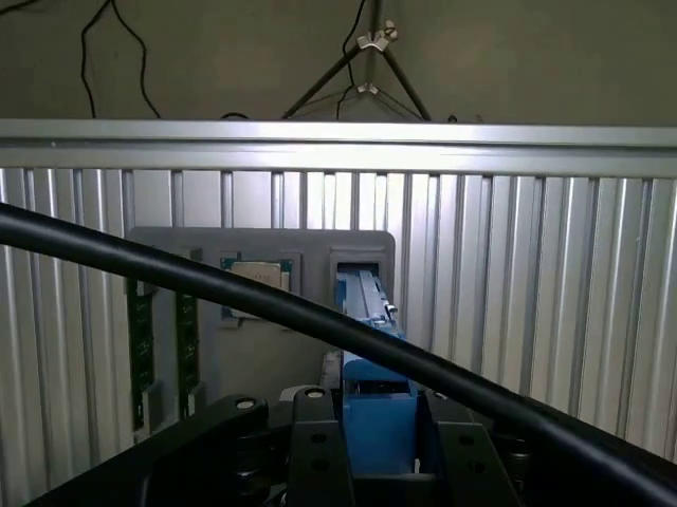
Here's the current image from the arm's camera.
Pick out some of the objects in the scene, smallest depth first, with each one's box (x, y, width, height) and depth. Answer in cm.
- gray plastic board: [128, 227, 267, 200]; 32.9 cm
- black tripod: [282, 24, 150, 97]; 76.2 cm

